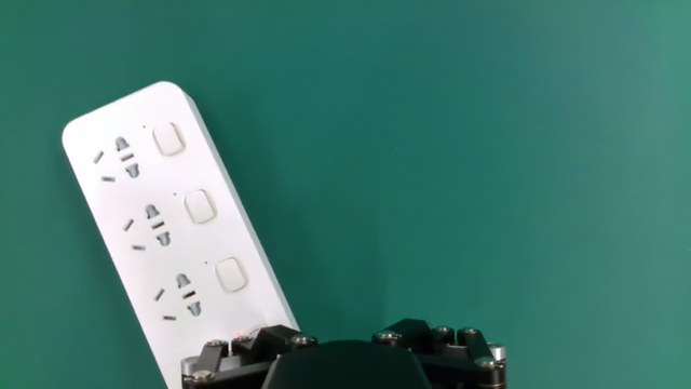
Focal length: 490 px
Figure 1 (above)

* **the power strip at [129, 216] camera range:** 10.8 in
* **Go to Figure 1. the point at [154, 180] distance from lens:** 10.8 in
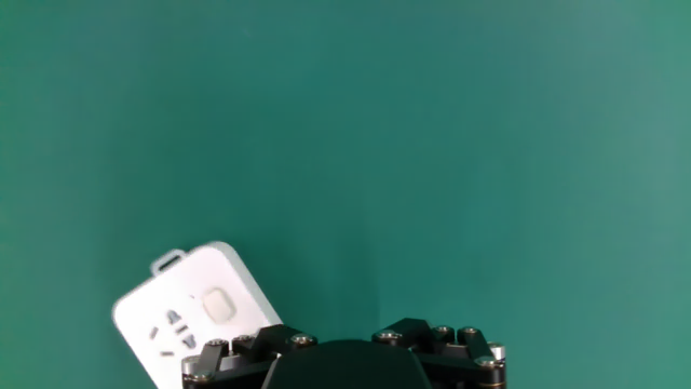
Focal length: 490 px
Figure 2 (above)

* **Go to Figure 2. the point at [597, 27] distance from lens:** 11.5 in
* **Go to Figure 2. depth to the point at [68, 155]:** 11.8 in
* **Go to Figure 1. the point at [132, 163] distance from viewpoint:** 10.9 in
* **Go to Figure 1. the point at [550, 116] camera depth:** 12.3 in
